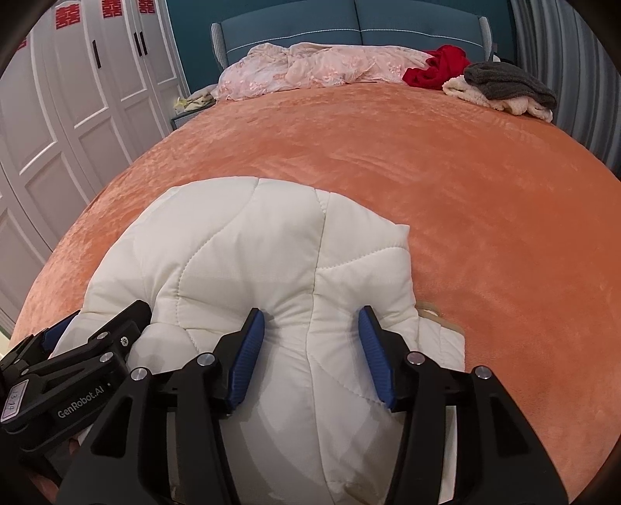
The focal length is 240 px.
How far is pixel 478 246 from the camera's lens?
17.5cm

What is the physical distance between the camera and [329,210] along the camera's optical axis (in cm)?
12.2

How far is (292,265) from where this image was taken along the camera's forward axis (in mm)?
118

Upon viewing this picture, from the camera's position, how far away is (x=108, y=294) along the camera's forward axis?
107mm

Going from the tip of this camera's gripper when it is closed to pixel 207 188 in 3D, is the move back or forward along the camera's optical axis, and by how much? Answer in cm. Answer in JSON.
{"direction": "forward", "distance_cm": 2.1}

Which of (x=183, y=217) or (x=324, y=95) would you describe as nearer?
(x=183, y=217)

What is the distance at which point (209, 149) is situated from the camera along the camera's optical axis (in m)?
0.465

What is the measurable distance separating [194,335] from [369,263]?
94 millimetres

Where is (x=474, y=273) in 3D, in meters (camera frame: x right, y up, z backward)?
(0.131, -0.017, -0.159)

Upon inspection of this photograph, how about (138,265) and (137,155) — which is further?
(137,155)

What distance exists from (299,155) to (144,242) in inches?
10.85

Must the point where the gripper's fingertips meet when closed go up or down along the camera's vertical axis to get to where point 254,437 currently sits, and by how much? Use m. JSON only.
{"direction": "down", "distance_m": 0.033}

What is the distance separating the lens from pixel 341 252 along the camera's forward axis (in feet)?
0.390

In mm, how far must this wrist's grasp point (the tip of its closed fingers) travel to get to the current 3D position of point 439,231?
146

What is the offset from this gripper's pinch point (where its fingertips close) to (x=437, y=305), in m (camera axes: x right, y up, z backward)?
(0.089, -0.001, -0.019)

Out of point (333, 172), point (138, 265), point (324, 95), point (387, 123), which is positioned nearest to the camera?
point (138, 265)

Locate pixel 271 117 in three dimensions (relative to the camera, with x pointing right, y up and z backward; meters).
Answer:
(-0.104, 0.366, -0.570)

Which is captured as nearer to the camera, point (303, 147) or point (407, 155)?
point (407, 155)

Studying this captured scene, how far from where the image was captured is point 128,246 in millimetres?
133

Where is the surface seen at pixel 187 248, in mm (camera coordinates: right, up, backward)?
(-65, 2, -115)

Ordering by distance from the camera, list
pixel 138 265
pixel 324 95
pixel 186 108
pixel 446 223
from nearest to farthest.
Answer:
pixel 138 265 → pixel 446 223 → pixel 324 95 → pixel 186 108

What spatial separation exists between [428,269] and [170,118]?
6.556ft

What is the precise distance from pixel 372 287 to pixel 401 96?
0.772 m

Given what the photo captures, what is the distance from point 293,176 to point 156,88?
5.849 feet

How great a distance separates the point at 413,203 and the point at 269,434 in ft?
0.765

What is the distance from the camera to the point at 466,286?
0.501ft

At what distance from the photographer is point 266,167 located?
13.28 inches
